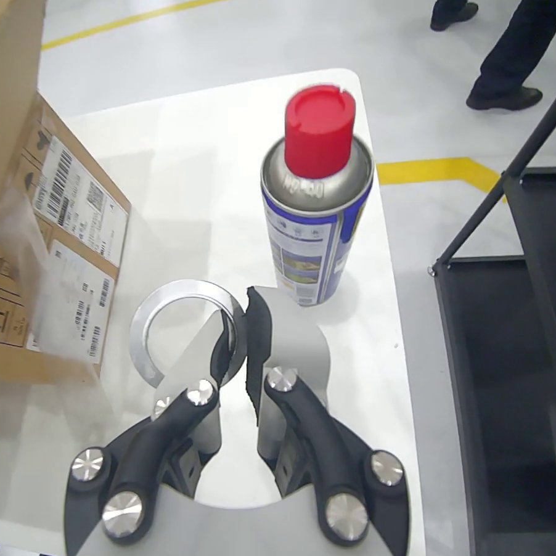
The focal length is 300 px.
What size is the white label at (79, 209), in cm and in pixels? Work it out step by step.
Actual span ≈ 11.9 cm
Edges: (42, 169), (121, 254)
Apparent span = √((121 − 42)² + (254 − 169)²) = 116 px
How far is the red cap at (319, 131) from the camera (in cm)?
13.2
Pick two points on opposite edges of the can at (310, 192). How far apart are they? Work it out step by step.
Actual span ≈ 5.9 cm
Edges: (261, 176), (362, 210)
Apparent span = √((362 − 261)² + (210 − 176)²) = 107 px
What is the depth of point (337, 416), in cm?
26.6
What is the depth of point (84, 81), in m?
1.58
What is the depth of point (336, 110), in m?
0.12
